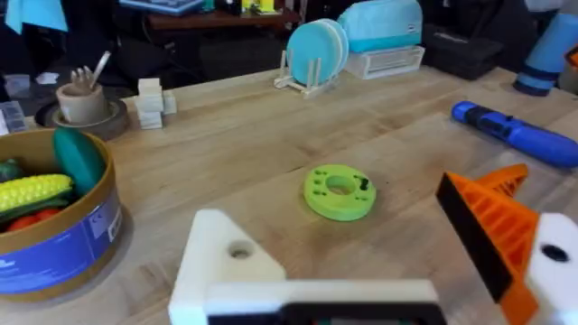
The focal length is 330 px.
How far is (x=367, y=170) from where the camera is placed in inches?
18.80

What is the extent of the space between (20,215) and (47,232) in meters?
0.054

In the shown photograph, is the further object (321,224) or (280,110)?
(280,110)

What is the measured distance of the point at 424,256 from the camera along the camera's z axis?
1.186 feet

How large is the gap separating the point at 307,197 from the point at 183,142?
21.7 centimetres

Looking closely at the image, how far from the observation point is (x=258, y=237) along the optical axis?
0.365 metres

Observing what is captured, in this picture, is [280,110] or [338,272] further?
[280,110]

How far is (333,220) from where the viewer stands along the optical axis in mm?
394

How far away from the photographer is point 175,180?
1.414 ft

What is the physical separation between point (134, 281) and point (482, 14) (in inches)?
69.76

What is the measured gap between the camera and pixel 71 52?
1.631 meters

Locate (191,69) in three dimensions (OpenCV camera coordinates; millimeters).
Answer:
(-467, -472, 1620)

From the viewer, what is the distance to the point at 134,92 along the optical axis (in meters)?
1.858

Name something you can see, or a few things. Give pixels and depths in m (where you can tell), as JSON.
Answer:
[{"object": "bucket", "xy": [62, 244], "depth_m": 0.255}, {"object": "blue screwdriver", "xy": [517, 134], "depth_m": 0.537}, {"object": "lime-green disc", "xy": [339, 191], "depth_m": 0.429}, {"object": "bare white holder", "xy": [226, 270]}]

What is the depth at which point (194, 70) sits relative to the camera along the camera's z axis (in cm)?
163.2

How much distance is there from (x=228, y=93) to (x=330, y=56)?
8.25 inches

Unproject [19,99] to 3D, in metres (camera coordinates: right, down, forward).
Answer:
(-1.936, -0.478, 2.379)

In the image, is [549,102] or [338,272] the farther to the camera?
[549,102]
